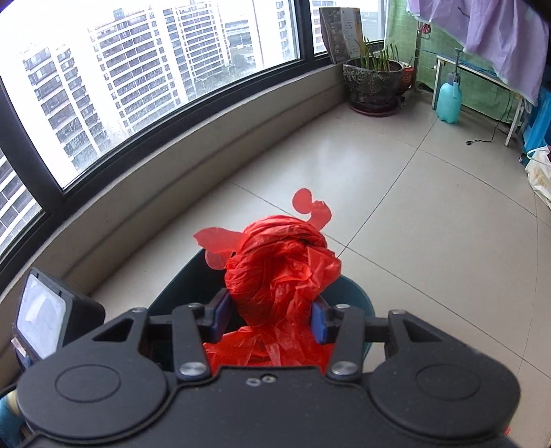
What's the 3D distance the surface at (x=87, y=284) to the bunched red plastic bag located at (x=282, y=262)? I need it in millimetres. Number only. 733
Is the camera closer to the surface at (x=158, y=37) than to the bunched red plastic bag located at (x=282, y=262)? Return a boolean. False
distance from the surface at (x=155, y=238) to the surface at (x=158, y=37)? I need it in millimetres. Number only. 625
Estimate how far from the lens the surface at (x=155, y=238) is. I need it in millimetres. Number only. 720
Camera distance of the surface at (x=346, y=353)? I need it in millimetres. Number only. 64
